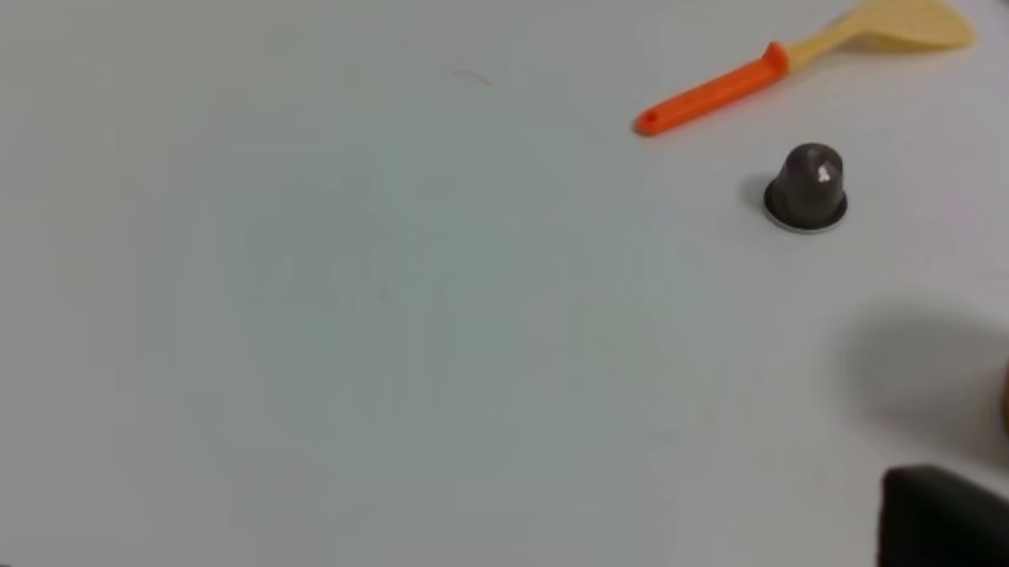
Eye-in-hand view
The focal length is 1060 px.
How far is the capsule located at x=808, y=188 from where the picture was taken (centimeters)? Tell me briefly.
The distance between the lens and the capsule located at x=808, y=188 is 46.8 cm.
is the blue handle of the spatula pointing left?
it points left, but it's orange, not blue
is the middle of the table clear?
Yes, nothing is sitting in the middle of it.
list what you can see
spatula, dark capsule, pale tabletop, dark blurry thing at bottom right, sliver of something brownish at right edge
